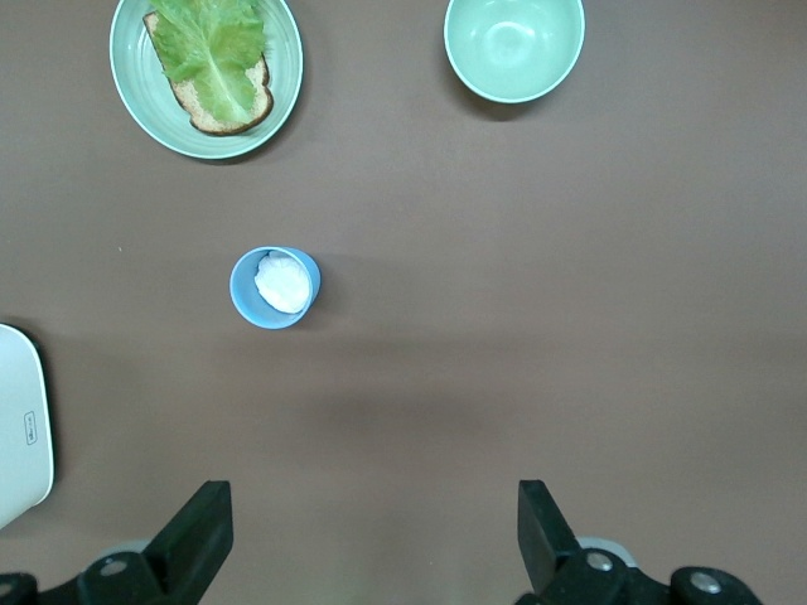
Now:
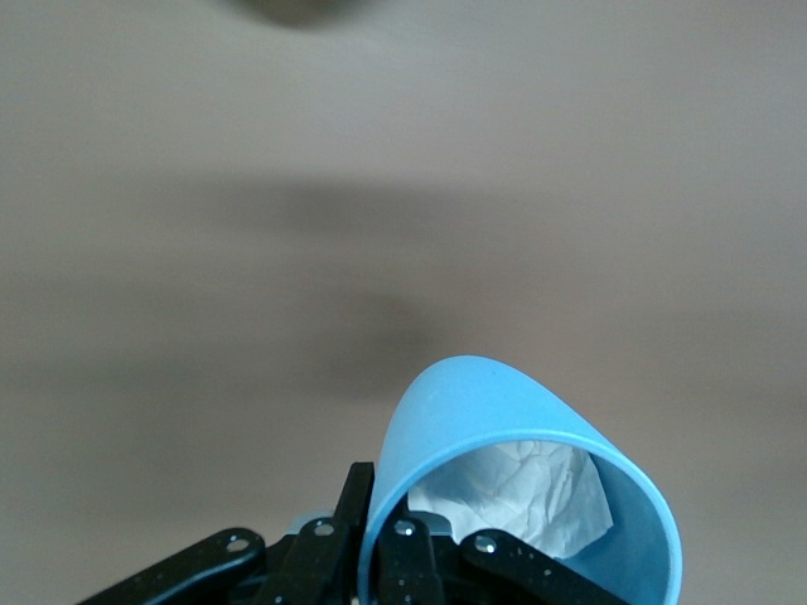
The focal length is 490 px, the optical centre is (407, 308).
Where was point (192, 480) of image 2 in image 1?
[437, 390]
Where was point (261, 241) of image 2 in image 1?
[488, 231]
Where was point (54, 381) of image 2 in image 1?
[367, 320]
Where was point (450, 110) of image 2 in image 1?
[591, 152]
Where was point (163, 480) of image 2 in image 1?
[419, 389]
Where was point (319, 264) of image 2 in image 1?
[519, 243]
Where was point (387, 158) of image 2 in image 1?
[557, 180]
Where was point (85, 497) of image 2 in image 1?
[372, 401]
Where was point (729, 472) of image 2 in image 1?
out of view
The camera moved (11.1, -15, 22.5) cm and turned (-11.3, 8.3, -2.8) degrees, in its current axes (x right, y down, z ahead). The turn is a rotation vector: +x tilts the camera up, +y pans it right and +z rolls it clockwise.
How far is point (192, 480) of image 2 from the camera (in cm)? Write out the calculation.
Match in image 1: (437, 390)
Lens distortion: small
With the camera's turn undone = (437, 390) rotated by (11.3, -8.3, 2.8) degrees = (364, 292)
Disparity in y = 292 - 480 = -188 px
Pixels from centre = 292 - 308 = -16 px
Depth = (focal length · move down - pixels from centre · move ahead) / disparity = (490 · (-15) - (-16) · 22.5) / (-188) = (-7350 - (-360)) / (-188) = -6990 / (-188) = 37.2 cm
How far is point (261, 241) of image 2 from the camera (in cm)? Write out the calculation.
Match in image 1: (488, 231)
Lens distortion: small
With the camera's turn undone = (488, 231) rotated by (11.3, -8.3, 2.8) degrees = (425, 132)
Disparity in x = 425 - 261 = 164 px
Pixels from centre = 425 - 407 = 18 px
Depth = (focal length · move right - pixels from centre · move ahead) / disparity = (490 · 11.1 - 18 · 22.5) / 164 = (5439 - 405) / 164 = 5034 / 164 = 30.7 cm
